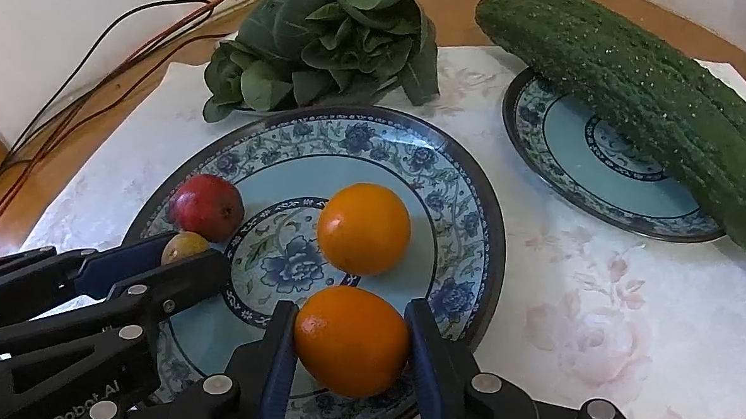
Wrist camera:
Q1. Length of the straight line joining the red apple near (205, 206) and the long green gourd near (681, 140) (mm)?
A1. ~202 millimeters

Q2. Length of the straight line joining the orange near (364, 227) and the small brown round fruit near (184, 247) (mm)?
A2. ~78 millimeters

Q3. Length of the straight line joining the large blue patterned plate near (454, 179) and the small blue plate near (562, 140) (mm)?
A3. ~69 millimeters

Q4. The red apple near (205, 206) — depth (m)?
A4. That's 0.162 meters.

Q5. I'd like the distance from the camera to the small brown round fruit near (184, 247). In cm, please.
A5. Close to 15.2 centimeters.

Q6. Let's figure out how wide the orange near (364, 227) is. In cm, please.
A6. Somewhere near 3.4 centimeters.

